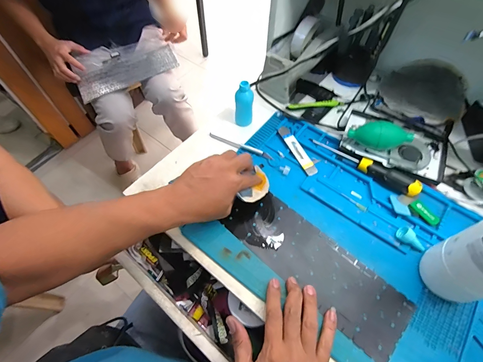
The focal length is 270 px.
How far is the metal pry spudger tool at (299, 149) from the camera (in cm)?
51.3
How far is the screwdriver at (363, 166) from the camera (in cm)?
48.2
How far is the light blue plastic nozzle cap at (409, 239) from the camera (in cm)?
41.4
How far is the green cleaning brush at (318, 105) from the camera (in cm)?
56.8
